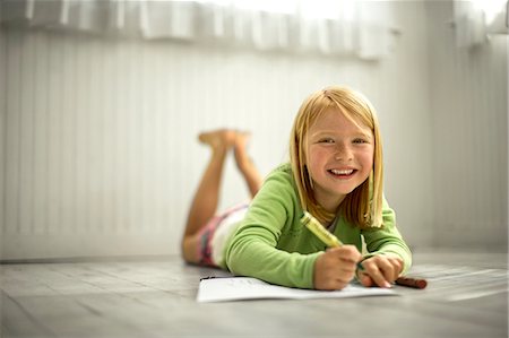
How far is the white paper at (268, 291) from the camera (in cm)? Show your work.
Endpoints: (197, 288), (394, 289)
Actual span ≈ 28.3 cm
Apparent span = sqrt((394 - 197)^2 + (289 - 288)^2) = 197 px
Focal length ≈ 580 px
Depth = focal length * actual span / apparent span = 580 * 28.3 / 197 = 83.3 cm
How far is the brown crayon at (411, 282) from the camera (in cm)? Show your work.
Endpoints: (395, 280), (427, 284)
Actual span ≈ 5.2 cm
Apparent span = sqrt((427 - 395)^2 + (284 - 280)^2) = 32 px
Depth = focal length * actual span / apparent span = 580 * 5.2 / 32 = 94.2 cm
